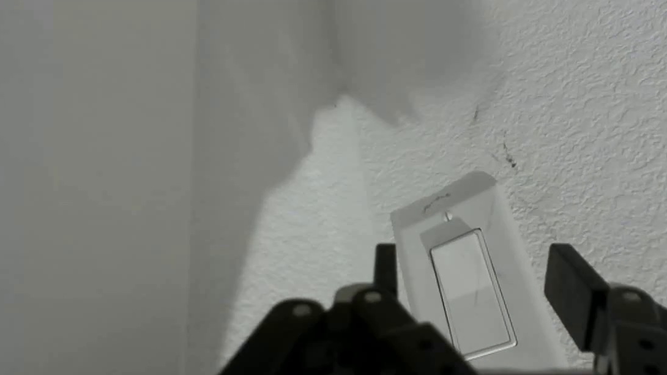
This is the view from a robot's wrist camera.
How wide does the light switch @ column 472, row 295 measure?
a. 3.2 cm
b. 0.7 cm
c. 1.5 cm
a
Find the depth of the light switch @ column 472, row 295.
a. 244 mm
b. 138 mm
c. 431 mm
a
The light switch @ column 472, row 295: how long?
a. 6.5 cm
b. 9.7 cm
a
